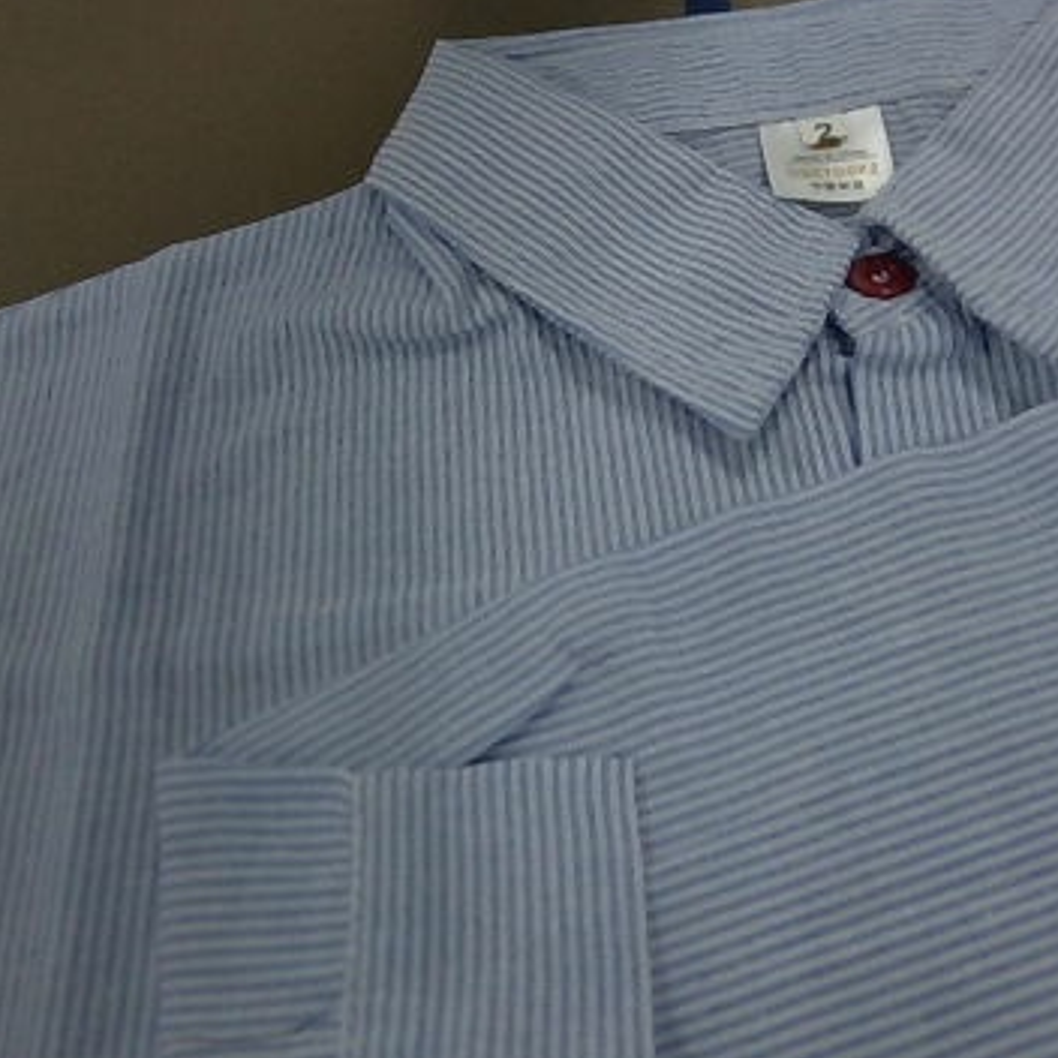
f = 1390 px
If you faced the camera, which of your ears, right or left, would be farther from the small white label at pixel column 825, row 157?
right
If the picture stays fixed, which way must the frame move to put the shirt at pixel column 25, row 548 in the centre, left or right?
left
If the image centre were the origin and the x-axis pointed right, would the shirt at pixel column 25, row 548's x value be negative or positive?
negative
